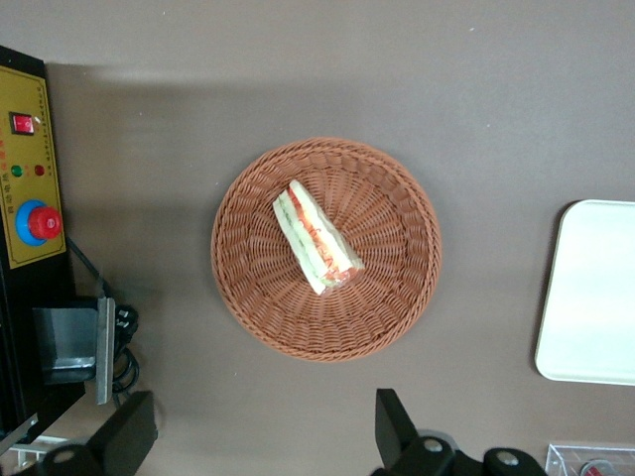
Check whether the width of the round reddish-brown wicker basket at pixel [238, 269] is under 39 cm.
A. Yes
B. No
A

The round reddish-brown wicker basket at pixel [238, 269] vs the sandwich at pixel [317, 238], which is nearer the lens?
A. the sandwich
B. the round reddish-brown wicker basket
A

